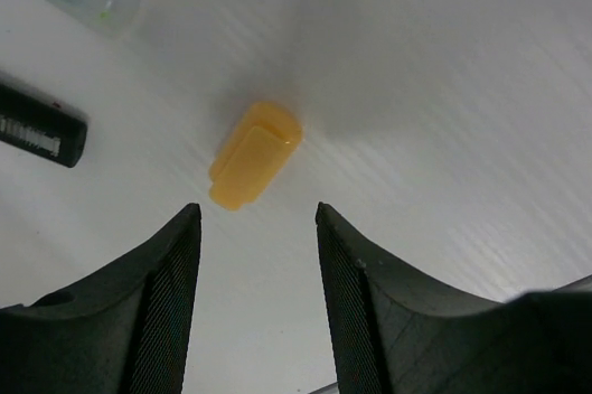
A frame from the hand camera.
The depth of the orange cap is 168 mm.
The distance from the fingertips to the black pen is 120 mm.
